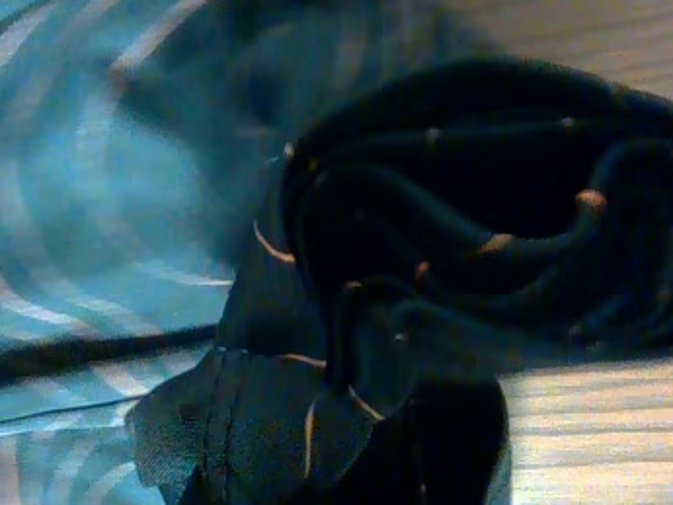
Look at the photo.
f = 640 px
distance camera the spot at pixel <445, 57>
0.137 m
What depth would a depth sensor at the camera report for the spot at pixel <348, 26>?
0.134 m
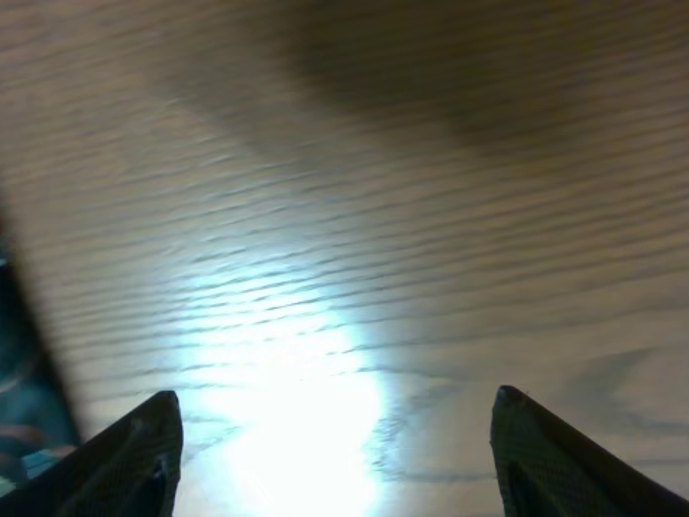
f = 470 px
distance camera the spot at pixel <6, 52>
0.149 m
What depth would a depth sensor at the camera report for the spot at pixel <450, 354>?
0.186 m
